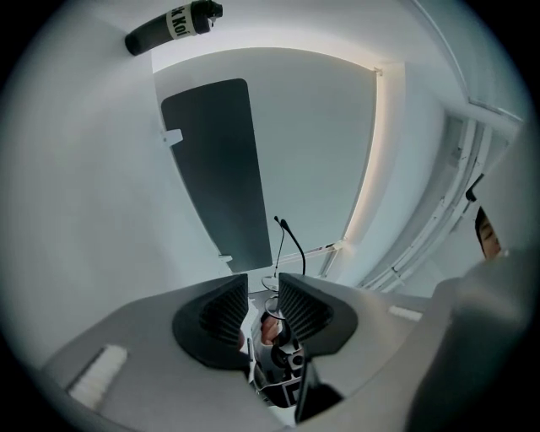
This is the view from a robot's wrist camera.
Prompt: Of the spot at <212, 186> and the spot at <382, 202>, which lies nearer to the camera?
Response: It looks like the spot at <212, 186> is nearer.

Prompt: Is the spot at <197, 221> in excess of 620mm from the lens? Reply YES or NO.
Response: NO

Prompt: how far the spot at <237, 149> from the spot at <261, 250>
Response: Roughly 460mm.

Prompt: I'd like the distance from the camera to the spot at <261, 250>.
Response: It's about 617mm away.

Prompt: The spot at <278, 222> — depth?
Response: Maybe 771mm.

